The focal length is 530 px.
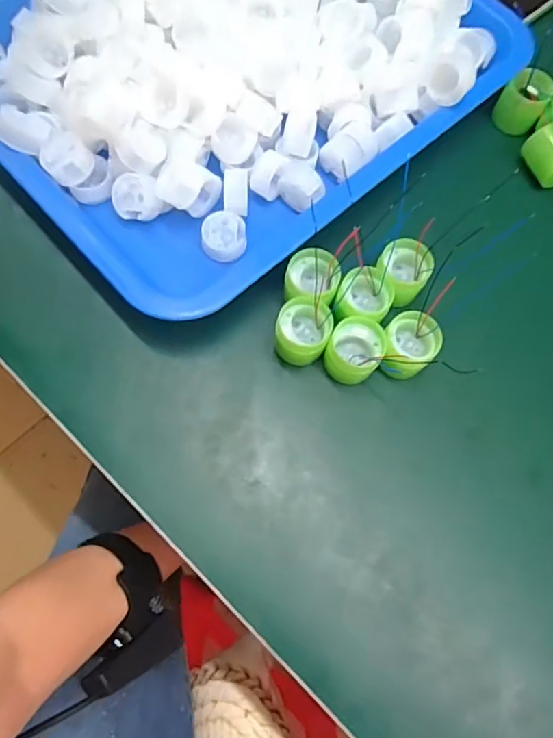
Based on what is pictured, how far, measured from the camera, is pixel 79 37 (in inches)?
12.38

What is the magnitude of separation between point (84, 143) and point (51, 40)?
0.07 metres

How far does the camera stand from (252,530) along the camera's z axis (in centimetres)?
26.8

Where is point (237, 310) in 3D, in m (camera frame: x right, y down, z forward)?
(-0.022, -0.033, 0.300)

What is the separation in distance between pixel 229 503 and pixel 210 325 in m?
0.10

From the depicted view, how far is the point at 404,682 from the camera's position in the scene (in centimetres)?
24.7

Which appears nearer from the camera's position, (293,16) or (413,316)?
(413,316)

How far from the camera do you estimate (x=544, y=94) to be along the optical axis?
34.9 centimetres

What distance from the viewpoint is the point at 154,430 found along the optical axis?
284 mm

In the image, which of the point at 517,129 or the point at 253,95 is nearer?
the point at 253,95

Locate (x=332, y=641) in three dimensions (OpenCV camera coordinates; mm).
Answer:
(27, 131, 253)

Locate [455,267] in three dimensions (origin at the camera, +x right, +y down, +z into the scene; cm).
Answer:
(11.1, -6.3, 32.5)

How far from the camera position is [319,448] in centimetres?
28.2

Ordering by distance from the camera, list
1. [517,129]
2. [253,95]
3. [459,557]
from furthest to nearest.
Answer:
[517,129]
[253,95]
[459,557]

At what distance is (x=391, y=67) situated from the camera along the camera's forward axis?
1.083 ft

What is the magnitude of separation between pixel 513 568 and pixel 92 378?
246 millimetres

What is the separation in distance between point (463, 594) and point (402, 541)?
0.04m

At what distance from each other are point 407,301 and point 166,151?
0.542ft

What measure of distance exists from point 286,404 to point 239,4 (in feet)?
0.82

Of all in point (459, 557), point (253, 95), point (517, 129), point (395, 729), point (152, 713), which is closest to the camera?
point (395, 729)

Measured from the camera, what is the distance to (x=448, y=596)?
0.862 ft

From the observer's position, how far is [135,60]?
0.30 metres
